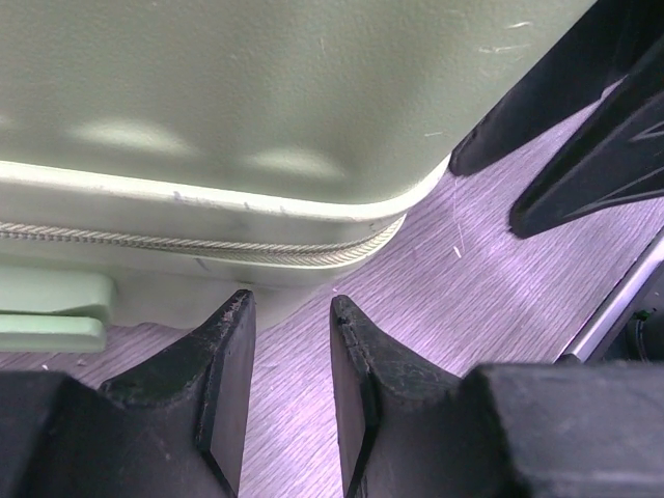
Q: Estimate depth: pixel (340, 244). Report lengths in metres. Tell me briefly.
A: Pixel (340, 244) appears at a camera distance of 0.122 m.
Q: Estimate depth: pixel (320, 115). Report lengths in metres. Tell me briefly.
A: Pixel (320, 115) appears at a camera distance of 0.087 m.
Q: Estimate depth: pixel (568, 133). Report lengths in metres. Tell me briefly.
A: Pixel (568, 133) appears at a camera distance of 0.420 m.
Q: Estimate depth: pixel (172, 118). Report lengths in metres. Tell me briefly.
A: Pixel (172, 118) appears at a camera distance of 0.084 m.
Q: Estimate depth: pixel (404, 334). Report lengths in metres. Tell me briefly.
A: Pixel (404, 334) appears at a camera distance of 0.272 m.
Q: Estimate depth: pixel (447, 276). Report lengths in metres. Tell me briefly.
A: Pixel (447, 276) appears at a camera distance of 0.302 m.
